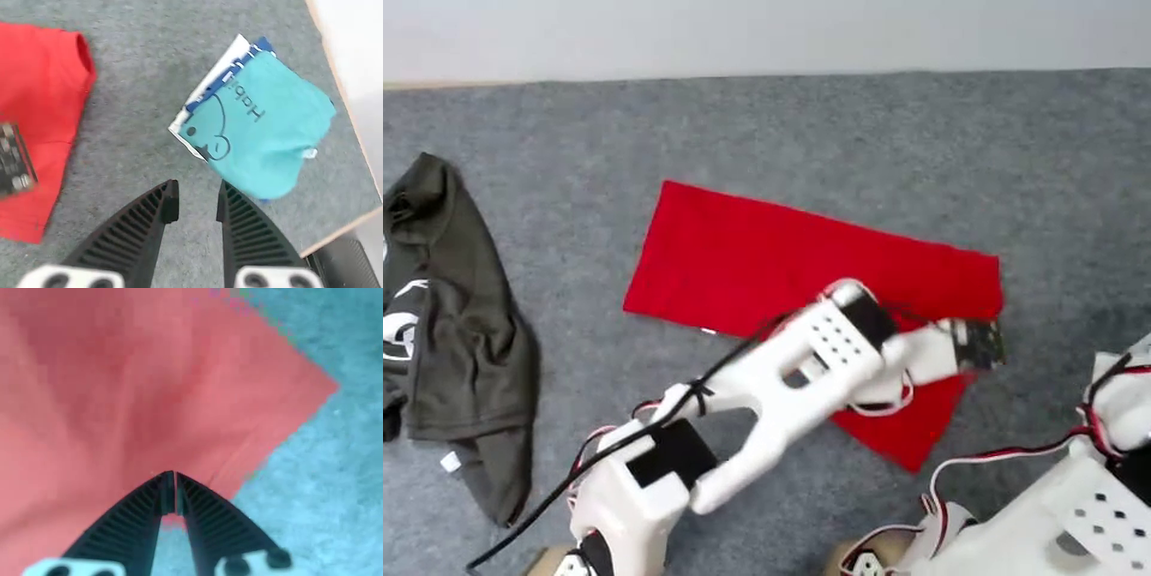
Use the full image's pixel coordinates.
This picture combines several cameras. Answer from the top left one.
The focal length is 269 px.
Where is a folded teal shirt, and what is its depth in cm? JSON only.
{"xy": [270, 144], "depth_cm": 31.6}
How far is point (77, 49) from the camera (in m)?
0.270
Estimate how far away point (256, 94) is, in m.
0.331
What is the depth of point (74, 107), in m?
0.274
